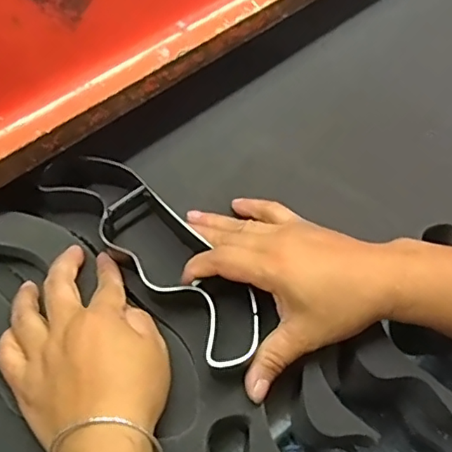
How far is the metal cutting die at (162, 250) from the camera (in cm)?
39.8
